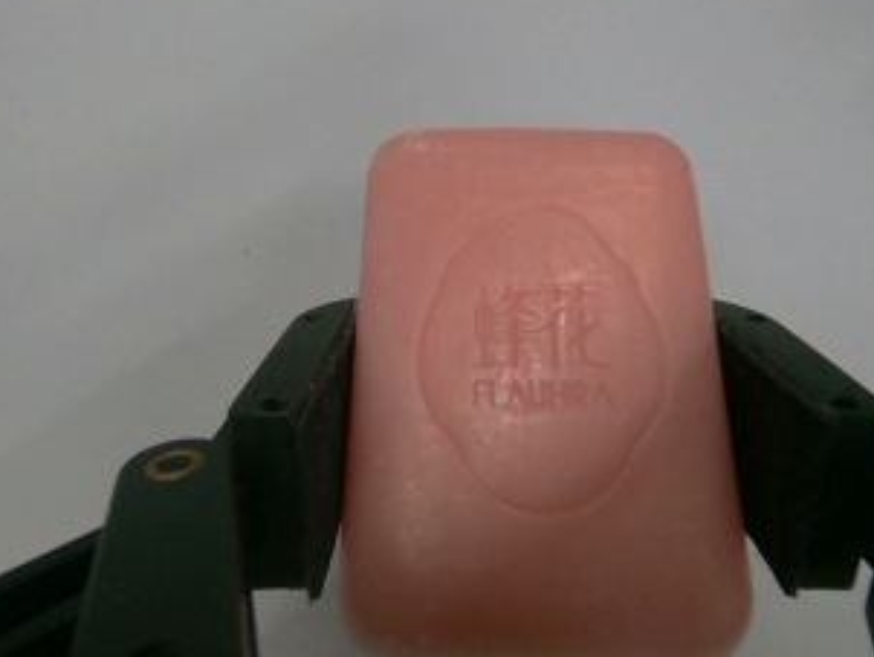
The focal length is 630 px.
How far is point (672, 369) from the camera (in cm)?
7.7
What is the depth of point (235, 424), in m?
0.07
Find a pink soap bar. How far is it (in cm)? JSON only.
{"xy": [542, 536], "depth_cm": 7.1}
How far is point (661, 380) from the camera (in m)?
0.08
